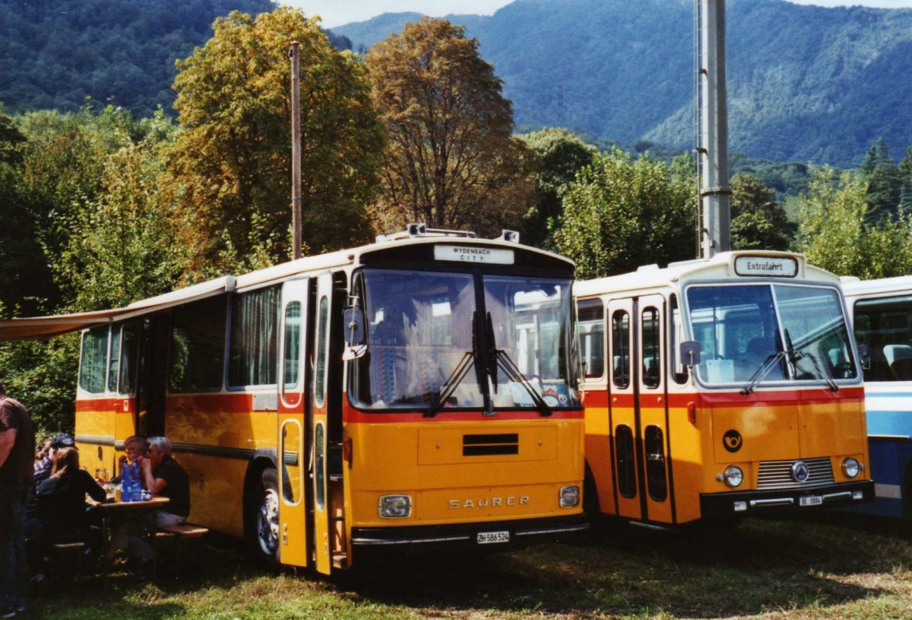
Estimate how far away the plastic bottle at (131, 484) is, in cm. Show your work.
Edge pixels: (131, 462), (131, 501)
Actual size ≈ 40.3 cm
Apparent size = 501 − 462 = 39 px
Focal length ≈ 1030 px
Depth = focal length × actual size ÷ apparent size = 1030 × 40.3 ÷ 39 = 1064.3 cm
